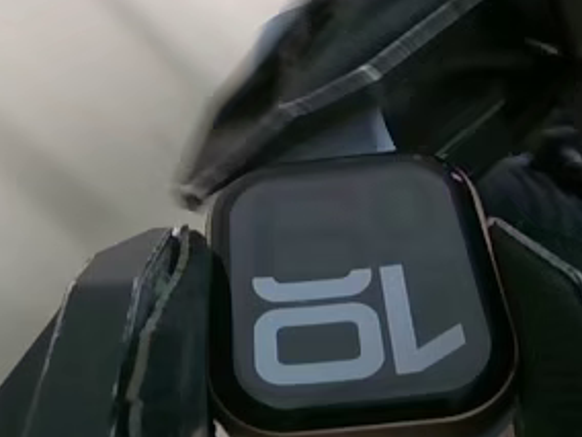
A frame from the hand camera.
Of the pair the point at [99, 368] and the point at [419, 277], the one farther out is the point at [419, 277].
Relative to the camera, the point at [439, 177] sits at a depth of 10.3 cm.
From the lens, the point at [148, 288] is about 7.9 cm away.
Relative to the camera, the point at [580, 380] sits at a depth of 7.2 cm.
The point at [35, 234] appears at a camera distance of 17.4 cm.
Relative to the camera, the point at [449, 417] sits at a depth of 8.2 cm.
